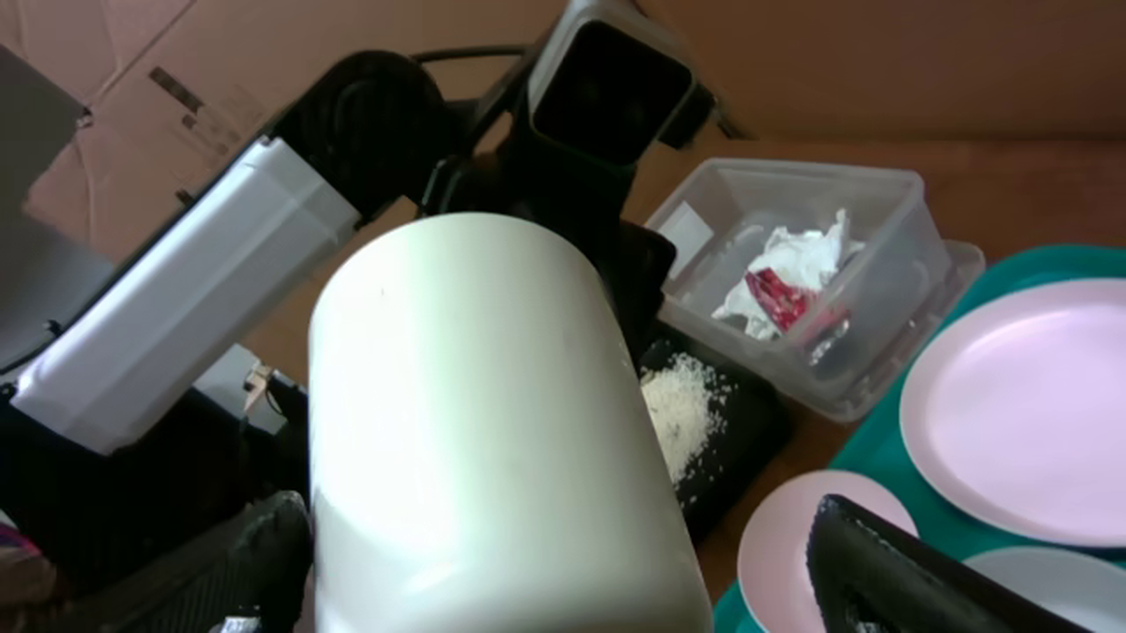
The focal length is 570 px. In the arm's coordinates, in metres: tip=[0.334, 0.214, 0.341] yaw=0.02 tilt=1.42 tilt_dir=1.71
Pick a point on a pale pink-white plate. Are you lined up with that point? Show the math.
Pale pink-white plate: at (1014, 389)
Going straight down, the gripper lands at: (556, 523)
Error right in the picture ≈ 0.119 m
Error up in the picture ≈ 0.231 m
Picture right, in the arm's axes = (cos(yaw), sin(yaw)) = (cos(0.02), sin(0.02)) = (1.000, 0.020)
Picture up, in the arm's axes = (-sin(yaw), cos(yaw)) = (-0.020, 1.000)
Move = error right × picture right + error up × picture up = 0.119 × (1.000, 0.020) + 0.231 × (-0.020, 1.000) = (0.114, 0.233) m
New position = tip + move = (0.334, 0.214) + (0.114, 0.233) = (0.448, 0.447) m
Distance to move = √(0.114² + 0.233²) = 0.259 m
Lined up (within 0.02 m)? 0.259 ≥ 0.02, so no
